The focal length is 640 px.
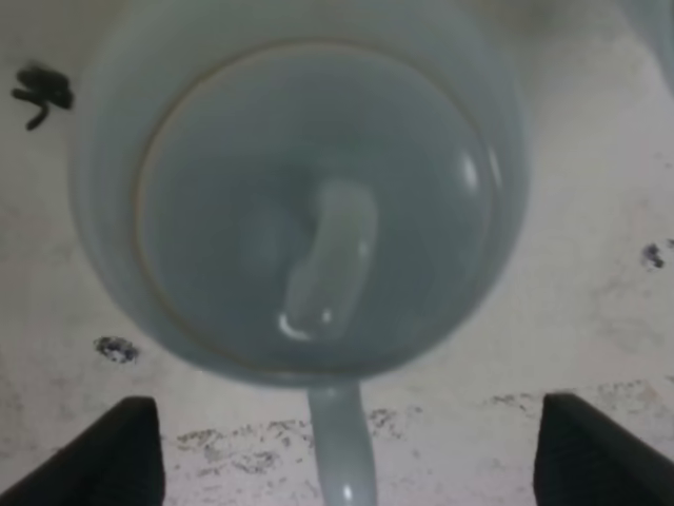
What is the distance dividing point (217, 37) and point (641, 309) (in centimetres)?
14.1

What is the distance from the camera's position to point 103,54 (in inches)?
5.53

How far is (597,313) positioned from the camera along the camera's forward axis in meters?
0.189

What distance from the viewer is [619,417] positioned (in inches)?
8.25

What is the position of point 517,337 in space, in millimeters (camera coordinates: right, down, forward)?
(54, 26, 190)

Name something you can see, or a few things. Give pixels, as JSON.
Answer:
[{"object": "teapot", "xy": [317, 201]}]

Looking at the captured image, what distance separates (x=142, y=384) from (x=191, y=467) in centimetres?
3.4

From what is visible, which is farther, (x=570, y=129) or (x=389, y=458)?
(x=389, y=458)

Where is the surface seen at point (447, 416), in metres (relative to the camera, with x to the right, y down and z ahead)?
(0.035, 0.052, 0.200)

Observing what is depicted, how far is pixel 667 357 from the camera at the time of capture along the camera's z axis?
0.200m

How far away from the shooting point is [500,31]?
149mm

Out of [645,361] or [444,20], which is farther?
[645,361]

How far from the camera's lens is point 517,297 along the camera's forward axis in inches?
7.22

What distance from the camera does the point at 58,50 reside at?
0.139 metres

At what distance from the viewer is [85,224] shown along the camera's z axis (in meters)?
0.157

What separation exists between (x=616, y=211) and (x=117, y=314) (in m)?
0.136

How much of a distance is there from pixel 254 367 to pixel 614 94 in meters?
0.118
